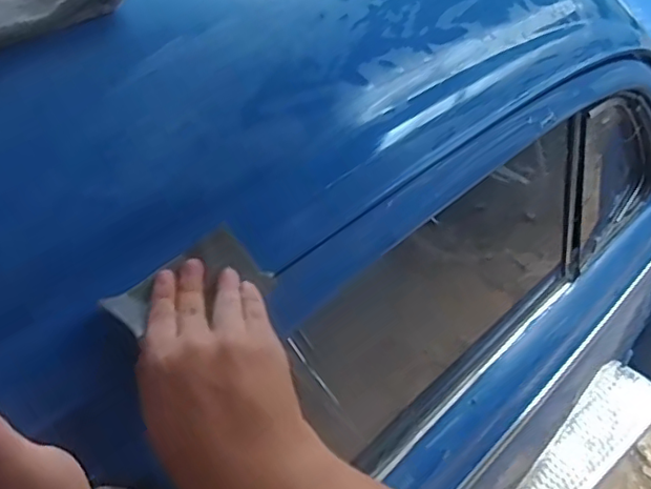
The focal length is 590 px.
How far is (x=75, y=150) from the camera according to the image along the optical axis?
1.473ft

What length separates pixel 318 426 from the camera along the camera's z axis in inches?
45.84

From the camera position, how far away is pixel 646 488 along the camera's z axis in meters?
1.482

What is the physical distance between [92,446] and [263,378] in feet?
0.546

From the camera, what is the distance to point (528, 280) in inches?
80.51

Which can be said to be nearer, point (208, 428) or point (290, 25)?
point (208, 428)

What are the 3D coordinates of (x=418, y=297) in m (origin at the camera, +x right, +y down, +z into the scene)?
(0.313, 0.173, 2.016)

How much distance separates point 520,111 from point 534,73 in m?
0.050

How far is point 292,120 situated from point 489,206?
2.070 m

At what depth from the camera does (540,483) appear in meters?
1.345

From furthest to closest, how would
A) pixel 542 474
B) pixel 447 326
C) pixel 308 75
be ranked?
pixel 447 326 → pixel 542 474 → pixel 308 75

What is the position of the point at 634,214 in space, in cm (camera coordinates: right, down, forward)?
(49.8, -5.0, 95.6)

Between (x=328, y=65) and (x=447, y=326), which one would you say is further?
(x=447, y=326)

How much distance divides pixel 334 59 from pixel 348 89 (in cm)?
3.3

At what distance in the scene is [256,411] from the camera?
1.121ft

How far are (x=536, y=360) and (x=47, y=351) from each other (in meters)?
0.669

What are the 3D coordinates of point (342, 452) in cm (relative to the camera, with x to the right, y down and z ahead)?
(3.4, 39.4, 117.1)

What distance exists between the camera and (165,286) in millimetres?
420

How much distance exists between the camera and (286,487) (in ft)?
1.098

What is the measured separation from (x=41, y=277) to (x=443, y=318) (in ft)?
5.626

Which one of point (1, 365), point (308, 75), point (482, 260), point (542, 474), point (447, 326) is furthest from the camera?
point (482, 260)

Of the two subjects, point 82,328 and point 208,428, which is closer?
point 208,428

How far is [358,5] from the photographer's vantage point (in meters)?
0.561
